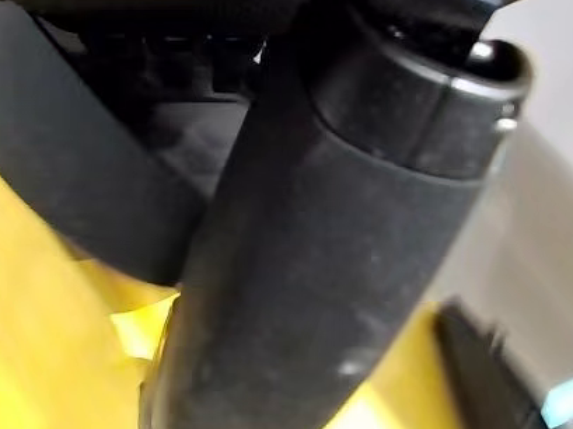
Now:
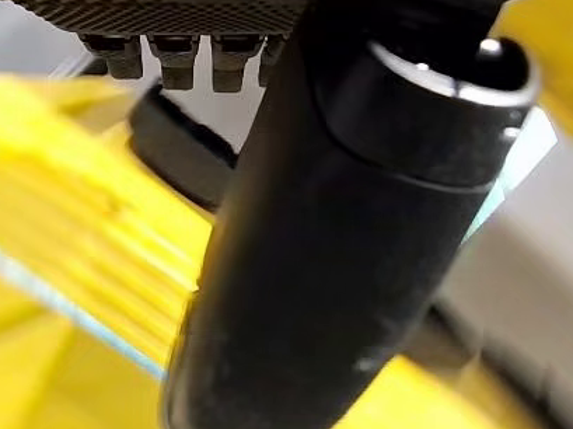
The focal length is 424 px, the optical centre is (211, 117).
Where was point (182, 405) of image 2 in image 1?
on the gripper
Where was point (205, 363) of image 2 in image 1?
on the gripper
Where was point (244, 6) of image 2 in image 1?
on the gripper
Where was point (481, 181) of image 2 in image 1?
on the gripper
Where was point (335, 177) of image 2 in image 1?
on the gripper
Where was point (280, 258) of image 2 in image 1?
on the gripper
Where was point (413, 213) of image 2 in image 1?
on the gripper
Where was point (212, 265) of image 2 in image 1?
on the gripper
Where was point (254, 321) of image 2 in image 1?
on the gripper
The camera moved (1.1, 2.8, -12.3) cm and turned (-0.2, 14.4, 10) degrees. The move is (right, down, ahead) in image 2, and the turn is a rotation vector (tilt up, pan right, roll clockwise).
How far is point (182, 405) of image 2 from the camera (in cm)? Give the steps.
In image 1: it moves with the camera, so can't triangulate
Depth by eye ≈ 9.7 cm
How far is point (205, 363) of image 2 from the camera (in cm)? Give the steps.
In image 1: it moves with the camera, so can't triangulate
Depth by eye ≈ 8.8 cm
